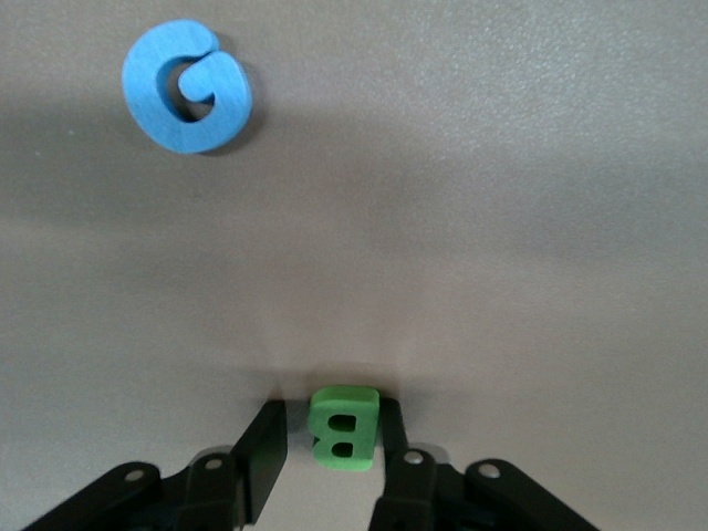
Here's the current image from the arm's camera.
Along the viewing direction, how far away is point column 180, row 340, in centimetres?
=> 14.5 centimetres
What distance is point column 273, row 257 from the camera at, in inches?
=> 5.4 inches
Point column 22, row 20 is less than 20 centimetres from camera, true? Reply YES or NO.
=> YES
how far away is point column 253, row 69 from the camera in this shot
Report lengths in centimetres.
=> 11.8 centimetres
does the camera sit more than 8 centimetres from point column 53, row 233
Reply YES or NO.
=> YES
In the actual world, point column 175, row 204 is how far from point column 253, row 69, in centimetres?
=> 4.6 centimetres
